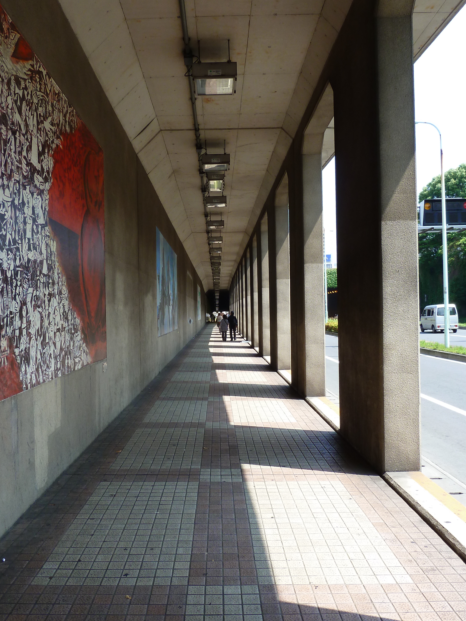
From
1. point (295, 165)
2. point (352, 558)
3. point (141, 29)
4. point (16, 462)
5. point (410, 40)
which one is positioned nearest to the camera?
point (352, 558)

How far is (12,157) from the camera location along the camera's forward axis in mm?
3705

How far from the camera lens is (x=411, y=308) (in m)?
4.81

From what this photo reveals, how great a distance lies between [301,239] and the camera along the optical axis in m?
9.06

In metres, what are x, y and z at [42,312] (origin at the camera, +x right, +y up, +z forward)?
(-1.62, -0.02, 4.30)

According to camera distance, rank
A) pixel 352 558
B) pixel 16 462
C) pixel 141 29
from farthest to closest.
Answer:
pixel 141 29 → pixel 16 462 → pixel 352 558

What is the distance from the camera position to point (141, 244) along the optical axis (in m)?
10.1

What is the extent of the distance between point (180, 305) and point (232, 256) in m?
11.9

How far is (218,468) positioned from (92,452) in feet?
5.08

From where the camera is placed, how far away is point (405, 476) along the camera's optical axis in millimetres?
4671

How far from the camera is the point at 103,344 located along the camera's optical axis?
21.8ft

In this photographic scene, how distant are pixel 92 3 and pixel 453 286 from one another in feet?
183

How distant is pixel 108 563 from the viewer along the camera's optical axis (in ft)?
10.3

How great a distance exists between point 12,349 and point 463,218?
2321 centimetres

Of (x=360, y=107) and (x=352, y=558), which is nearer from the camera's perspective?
(x=352, y=558)

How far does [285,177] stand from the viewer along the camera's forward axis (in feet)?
36.7

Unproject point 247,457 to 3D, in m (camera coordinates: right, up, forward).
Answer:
(0.16, -1.56, 5.39)

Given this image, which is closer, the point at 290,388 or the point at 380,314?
the point at 380,314

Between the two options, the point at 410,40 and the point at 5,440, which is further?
the point at 410,40

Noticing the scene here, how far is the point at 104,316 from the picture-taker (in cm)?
675

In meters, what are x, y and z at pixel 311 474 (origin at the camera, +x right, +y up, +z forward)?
(0.75, -1.58, 4.89)

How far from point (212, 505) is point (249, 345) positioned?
2026 cm

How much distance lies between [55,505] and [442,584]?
2.89 metres
